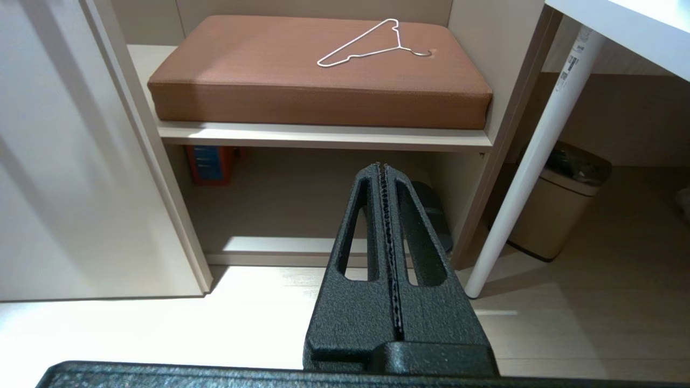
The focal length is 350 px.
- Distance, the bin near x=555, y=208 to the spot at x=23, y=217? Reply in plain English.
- About 123.5 centimeters, straight-line.
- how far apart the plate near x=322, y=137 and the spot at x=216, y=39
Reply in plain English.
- I can't tell, because I don't see any plate.
